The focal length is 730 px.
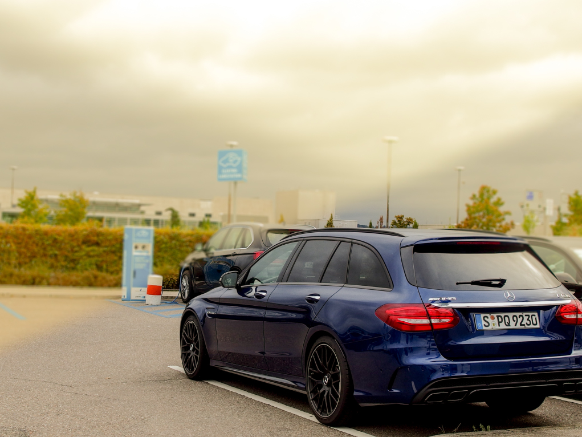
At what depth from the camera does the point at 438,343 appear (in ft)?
17.0

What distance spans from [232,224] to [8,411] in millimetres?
8579

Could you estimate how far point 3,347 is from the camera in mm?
10287

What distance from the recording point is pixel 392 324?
523cm

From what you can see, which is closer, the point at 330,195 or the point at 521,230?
the point at 330,195

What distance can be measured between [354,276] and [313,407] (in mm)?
1130

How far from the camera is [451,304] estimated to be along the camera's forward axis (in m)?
5.26

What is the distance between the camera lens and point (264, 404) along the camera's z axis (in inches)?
264

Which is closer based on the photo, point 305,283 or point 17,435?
point 17,435

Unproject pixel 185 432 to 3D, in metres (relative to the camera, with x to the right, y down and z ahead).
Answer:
(-0.82, 1.66, 5.57)

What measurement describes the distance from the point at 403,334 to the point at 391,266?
608mm

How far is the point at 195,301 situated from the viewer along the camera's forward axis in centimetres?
807

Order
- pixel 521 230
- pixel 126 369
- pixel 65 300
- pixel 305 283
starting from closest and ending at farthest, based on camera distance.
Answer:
pixel 305 283 < pixel 126 369 < pixel 65 300 < pixel 521 230

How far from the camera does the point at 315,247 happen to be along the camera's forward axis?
660 cm

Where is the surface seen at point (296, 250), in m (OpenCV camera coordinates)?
(0.05, 0.31, 6.88)

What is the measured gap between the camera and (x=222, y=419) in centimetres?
604

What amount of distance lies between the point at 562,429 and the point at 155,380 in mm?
4144

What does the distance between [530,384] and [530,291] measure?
2.30ft

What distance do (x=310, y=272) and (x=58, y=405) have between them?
8.47 ft

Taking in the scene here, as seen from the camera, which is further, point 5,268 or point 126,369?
point 5,268

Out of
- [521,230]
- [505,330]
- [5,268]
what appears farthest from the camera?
[521,230]

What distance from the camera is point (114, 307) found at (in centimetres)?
1636

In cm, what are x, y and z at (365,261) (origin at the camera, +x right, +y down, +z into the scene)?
(60, 35, 590)
